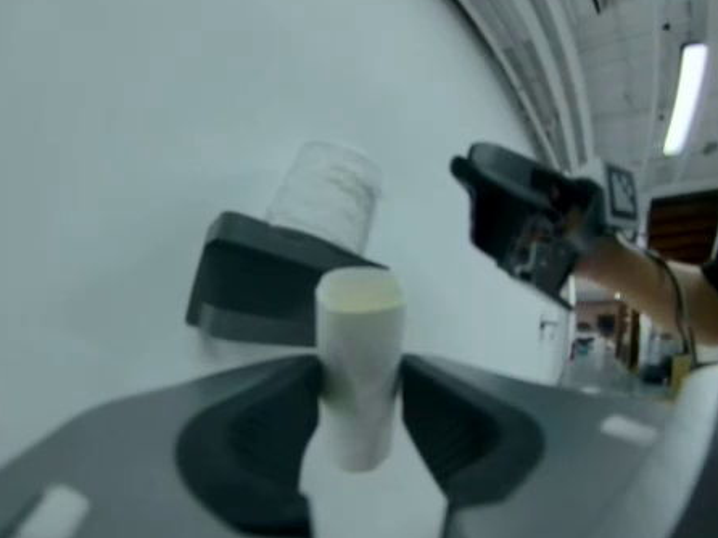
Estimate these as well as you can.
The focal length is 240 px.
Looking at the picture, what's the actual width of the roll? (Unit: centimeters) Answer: 9.0 cm.
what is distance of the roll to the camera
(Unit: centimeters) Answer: 20.5 cm.
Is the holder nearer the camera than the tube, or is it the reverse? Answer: The tube.
